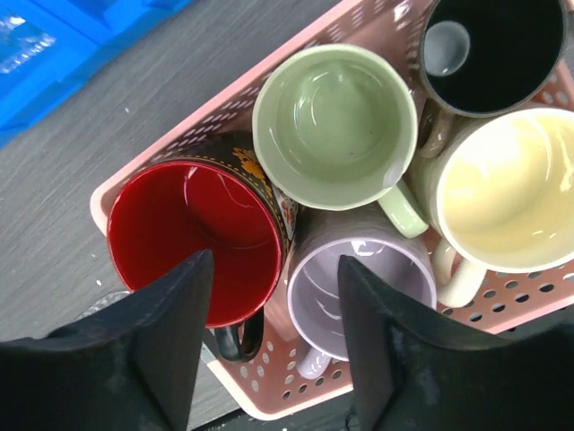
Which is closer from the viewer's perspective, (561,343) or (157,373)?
(561,343)

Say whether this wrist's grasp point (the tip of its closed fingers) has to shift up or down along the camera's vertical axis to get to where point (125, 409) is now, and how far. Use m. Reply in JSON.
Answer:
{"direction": "down", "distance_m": 0.017}

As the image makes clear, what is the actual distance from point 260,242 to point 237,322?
0.101 metres

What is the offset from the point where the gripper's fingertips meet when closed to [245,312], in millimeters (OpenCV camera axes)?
(-19, 40, 78)

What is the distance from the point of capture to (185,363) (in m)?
0.109

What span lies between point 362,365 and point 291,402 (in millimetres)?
206

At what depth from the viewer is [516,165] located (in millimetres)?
277

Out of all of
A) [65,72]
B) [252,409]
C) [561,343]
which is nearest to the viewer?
[561,343]

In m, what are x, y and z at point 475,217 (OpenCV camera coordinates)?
(0.141, 0.002, 0.292)

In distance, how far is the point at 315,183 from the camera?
0.811 ft

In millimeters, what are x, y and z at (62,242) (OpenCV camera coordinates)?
(-217, 26, 368)

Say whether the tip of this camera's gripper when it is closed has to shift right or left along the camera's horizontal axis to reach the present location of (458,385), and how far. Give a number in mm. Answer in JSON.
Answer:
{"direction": "right", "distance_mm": 29}

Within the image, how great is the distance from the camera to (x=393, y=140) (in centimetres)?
23.6

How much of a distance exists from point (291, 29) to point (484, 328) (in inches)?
9.38

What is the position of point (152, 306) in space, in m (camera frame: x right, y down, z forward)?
(-0.031, 0.021, 0.090)

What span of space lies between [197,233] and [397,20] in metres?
0.216

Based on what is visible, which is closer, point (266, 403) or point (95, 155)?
point (266, 403)

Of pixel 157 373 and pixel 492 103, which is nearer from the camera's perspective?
pixel 157 373

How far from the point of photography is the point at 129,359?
0.070 meters

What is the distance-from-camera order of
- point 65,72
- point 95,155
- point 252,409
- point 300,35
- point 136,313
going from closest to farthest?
point 136,313 < point 300,35 < point 65,72 < point 252,409 < point 95,155

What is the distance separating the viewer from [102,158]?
332 mm

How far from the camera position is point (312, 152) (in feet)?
0.955

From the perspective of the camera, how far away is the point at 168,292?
100 millimetres

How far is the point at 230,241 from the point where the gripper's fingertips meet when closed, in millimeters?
180

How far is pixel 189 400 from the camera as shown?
0.380ft

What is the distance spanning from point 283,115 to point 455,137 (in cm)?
10.8

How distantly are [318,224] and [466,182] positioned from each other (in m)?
0.120
